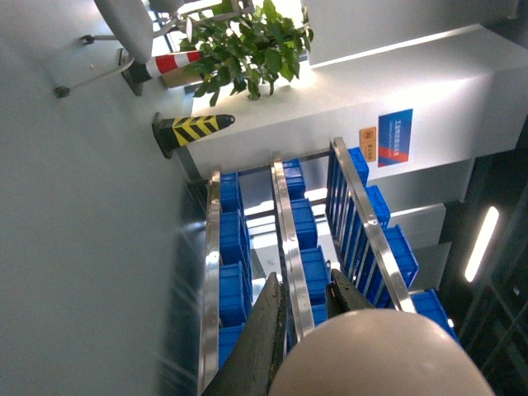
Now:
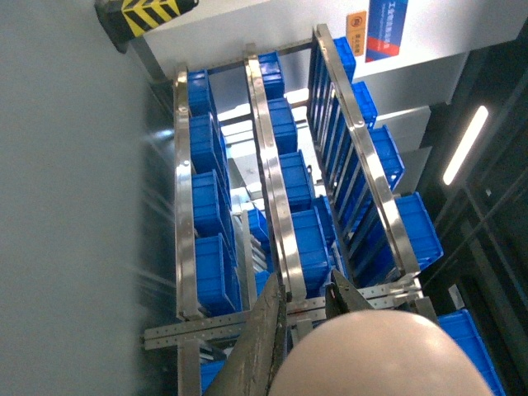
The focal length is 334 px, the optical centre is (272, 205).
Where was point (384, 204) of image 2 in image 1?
[401, 300]
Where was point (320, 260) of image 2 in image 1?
hidden
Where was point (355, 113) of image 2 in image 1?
[369, 212]
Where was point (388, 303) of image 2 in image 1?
out of view
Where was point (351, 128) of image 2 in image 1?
[365, 224]
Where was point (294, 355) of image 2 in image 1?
on the gripper
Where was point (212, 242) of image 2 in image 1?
[235, 331]
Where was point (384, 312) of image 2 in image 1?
on the gripper
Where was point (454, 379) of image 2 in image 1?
on the gripper
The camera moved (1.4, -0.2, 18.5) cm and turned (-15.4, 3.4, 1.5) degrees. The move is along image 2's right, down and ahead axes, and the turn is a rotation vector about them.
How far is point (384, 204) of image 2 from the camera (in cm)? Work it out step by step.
Match in image 1: (401, 300)
Lens distortion: small
Corrected for the turn = (401, 300) rotated by (15.4, -3.4, -1.5) degrees = (376, 204)
Disparity in x = 376 − 384 = -8 px, too small to triangulate
Depth ≈ 171.6 cm
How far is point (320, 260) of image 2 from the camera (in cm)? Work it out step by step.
Match in image 1: hidden, so can't triangulate
Depth ≈ 171.2 cm
